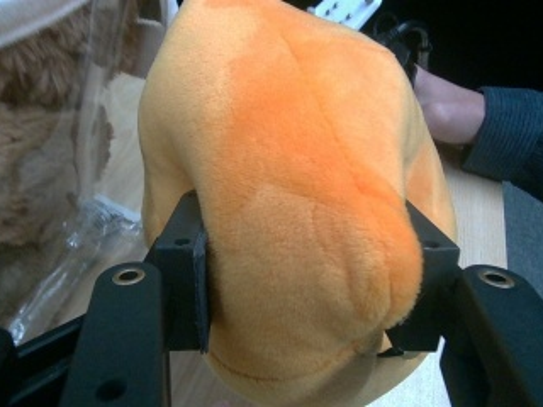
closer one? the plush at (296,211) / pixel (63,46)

The plush at (296,211).

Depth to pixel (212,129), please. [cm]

8.4 cm from the camera.

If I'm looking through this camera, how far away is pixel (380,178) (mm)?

The depth is 79 mm.

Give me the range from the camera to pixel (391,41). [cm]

26.5 cm or so.

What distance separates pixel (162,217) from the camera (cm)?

The depth is 11.8 cm.

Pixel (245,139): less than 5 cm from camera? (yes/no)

No.

